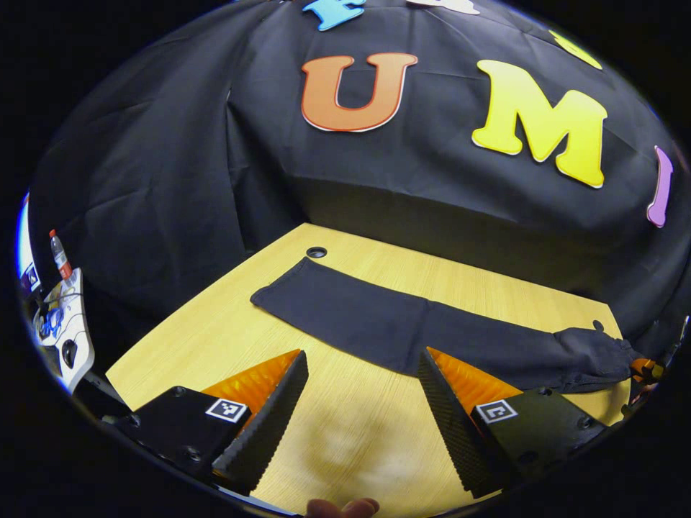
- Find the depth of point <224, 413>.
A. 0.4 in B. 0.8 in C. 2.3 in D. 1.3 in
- C. 2.3 in
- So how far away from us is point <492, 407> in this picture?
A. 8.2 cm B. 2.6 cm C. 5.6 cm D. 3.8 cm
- C. 5.6 cm
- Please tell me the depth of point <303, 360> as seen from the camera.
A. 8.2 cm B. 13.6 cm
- B. 13.6 cm
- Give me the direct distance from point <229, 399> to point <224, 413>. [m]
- 0.019 m
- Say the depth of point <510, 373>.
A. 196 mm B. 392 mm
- A. 196 mm
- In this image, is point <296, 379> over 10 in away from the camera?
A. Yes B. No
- B. No
